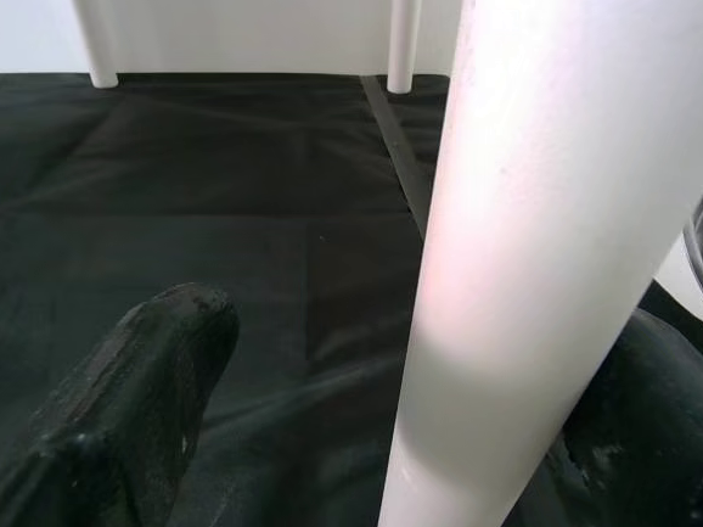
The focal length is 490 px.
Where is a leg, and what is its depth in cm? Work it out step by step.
Position in the image: (510, 240)
Opposite edges: (424, 242), (651, 278)
Size in the image = √((651 - 424)² + (278 - 242)²) = 230 px
True size ≈ 2.9 cm
Depth = focal length · true size / size in the image = 490 · 2.9 / 230 = 6.2 cm
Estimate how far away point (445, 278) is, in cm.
6.7
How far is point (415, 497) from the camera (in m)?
0.094
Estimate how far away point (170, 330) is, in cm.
7.3
